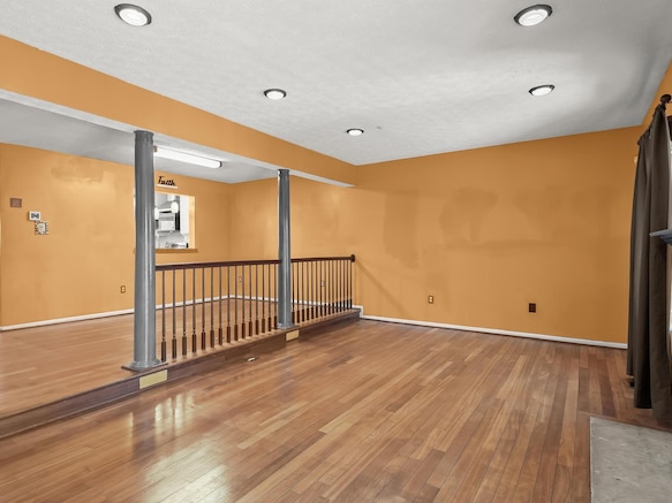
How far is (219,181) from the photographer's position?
774 centimetres

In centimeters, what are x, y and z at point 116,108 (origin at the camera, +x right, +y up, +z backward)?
(-172, 112, -288)

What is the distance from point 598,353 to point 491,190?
228 centimetres

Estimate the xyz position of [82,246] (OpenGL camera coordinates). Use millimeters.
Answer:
(-3782, 65, -5423)

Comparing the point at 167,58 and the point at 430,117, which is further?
the point at 430,117

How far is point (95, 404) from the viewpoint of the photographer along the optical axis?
2650 mm

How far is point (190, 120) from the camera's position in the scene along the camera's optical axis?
347 centimetres

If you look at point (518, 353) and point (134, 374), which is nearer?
point (134, 374)

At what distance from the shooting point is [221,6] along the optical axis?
206cm

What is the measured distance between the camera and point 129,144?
4893 millimetres

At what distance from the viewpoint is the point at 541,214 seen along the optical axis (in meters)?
4.72

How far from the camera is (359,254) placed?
615cm

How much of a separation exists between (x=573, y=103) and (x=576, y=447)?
300 centimetres

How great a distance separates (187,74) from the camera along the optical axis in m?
2.84

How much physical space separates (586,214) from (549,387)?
7.72 feet

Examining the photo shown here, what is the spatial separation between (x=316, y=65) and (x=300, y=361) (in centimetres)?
274

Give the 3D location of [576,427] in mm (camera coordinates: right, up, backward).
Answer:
(1565, -1149, -2433)

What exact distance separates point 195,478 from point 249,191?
6.53 metres

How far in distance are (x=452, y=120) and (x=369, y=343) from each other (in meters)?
2.70

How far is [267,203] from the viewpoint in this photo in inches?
296

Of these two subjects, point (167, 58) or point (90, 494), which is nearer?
point (90, 494)

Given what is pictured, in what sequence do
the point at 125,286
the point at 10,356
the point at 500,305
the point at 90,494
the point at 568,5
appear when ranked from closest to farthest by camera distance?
the point at 90,494
the point at 568,5
the point at 10,356
the point at 500,305
the point at 125,286

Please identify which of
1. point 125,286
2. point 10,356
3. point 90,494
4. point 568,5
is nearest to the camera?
point 90,494
